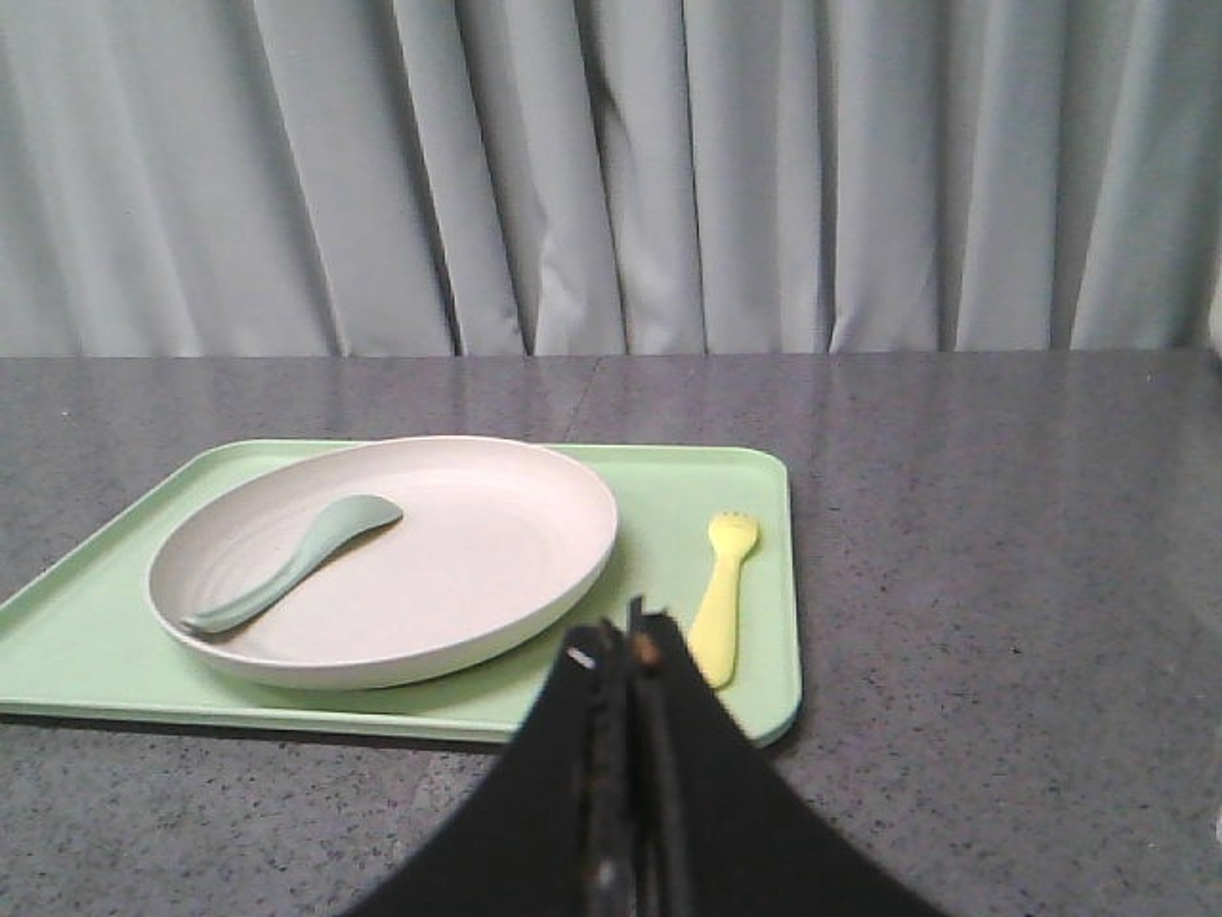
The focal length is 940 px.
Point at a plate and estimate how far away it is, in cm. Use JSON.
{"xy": [503, 539], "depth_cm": 50.8}
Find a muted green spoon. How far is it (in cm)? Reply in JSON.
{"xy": [350, 516], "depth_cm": 51.2}
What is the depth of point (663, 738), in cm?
8.5
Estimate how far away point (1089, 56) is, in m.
0.688
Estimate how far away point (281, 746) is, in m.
0.377
